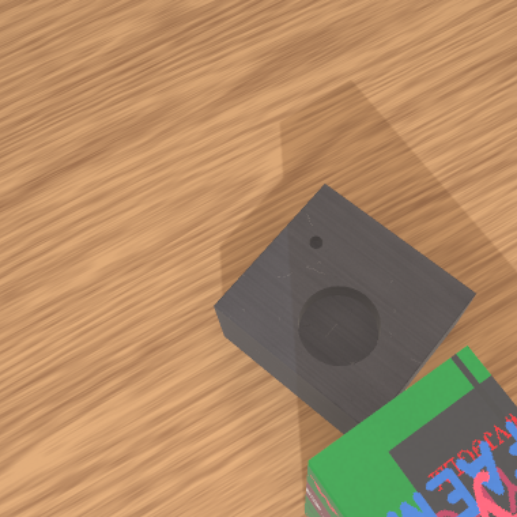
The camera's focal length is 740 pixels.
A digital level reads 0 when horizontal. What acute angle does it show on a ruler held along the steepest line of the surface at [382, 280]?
0 degrees
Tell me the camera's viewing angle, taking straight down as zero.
22 degrees
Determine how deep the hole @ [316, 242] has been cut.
0.2 inches
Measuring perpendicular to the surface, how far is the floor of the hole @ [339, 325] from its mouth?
0.4 inches
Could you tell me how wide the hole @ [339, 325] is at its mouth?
1.3 inches
